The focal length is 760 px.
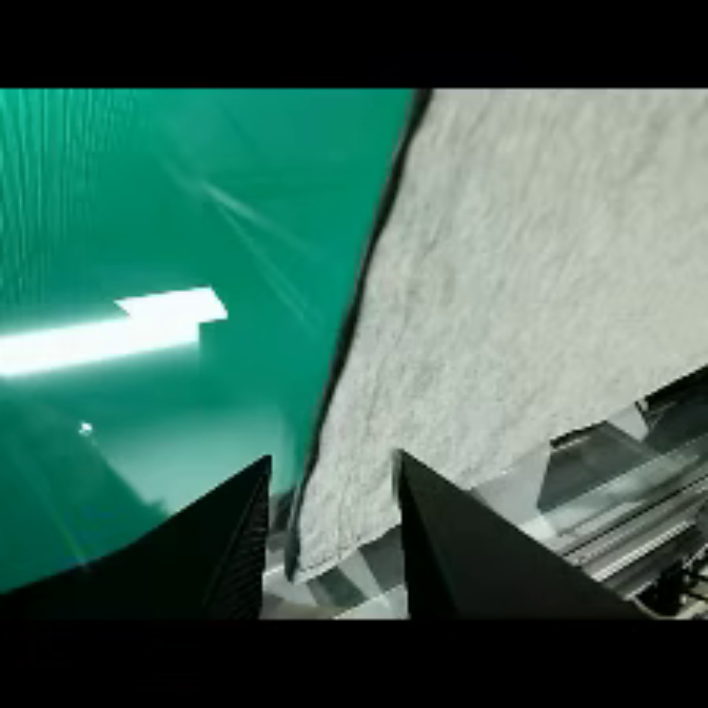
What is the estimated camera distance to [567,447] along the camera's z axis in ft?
1.32

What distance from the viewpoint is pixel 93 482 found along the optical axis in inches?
8.79

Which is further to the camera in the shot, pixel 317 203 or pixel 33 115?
pixel 317 203

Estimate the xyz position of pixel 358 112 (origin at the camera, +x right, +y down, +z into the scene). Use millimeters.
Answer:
(7, -60, 180)

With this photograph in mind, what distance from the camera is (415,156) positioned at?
0.659 ft

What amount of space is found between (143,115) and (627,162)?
175mm

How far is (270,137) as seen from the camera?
17.2cm

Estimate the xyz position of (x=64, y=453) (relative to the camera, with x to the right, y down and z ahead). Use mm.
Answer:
(-73, 24, 209)

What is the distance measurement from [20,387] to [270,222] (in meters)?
0.07

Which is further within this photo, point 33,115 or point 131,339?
point 131,339

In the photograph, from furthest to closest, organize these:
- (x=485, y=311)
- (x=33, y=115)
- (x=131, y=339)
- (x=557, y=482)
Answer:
(x=557, y=482), (x=485, y=311), (x=131, y=339), (x=33, y=115)

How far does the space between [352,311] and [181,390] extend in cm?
5.7

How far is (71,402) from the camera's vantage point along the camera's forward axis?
0.649ft

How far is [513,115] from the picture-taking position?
21.0cm

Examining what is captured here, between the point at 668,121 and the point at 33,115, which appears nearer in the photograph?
the point at 33,115

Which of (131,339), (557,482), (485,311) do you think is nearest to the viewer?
(131,339)

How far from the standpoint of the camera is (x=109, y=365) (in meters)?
0.20

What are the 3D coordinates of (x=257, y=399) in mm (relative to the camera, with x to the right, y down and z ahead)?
(-23, 11, 239)

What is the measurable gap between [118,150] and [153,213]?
1.9 cm

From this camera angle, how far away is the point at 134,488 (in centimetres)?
23.5

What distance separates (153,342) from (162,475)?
57 millimetres

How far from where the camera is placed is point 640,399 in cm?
42.1

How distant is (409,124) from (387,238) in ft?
0.12
